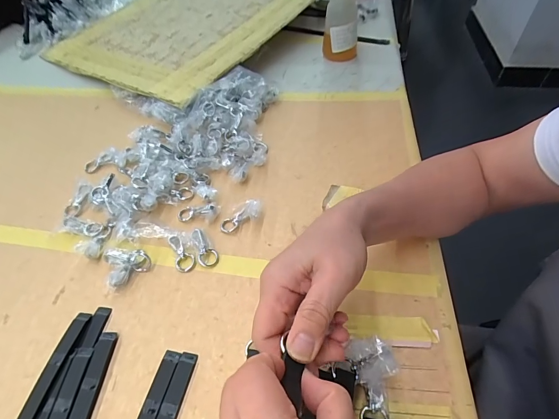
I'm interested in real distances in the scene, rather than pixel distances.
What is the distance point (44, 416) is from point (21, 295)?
139 mm

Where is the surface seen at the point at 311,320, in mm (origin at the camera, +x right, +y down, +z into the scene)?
(22, 74, 224)

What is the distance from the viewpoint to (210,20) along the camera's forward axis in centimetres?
69.3

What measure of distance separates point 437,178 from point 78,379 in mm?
388

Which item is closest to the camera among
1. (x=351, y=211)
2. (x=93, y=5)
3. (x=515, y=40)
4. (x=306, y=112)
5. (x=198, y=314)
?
(x=351, y=211)

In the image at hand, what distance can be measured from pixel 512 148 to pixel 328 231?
235mm

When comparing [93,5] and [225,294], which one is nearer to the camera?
[225,294]

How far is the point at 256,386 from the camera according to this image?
17.0 cm

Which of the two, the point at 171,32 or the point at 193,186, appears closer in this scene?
the point at 193,186

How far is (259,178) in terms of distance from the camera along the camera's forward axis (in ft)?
1.515

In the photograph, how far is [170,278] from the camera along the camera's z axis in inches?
14.69

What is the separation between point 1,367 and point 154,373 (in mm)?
148

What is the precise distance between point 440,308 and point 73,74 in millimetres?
735

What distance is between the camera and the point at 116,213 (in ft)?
1.370

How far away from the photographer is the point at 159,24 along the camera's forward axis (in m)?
0.708

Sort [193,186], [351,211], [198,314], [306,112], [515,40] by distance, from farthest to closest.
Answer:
[515,40] > [306,112] > [193,186] > [198,314] > [351,211]

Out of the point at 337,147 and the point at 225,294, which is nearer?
the point at 225,294

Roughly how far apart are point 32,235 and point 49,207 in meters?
0.049

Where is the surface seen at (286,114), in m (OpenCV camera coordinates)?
(0.011, -0.155, 0.550)

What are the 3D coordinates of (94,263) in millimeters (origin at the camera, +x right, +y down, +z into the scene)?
(-212, 62, 387)

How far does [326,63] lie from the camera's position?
0.676m

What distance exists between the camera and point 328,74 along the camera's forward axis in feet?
2.060

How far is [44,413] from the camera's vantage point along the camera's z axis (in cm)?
28.5
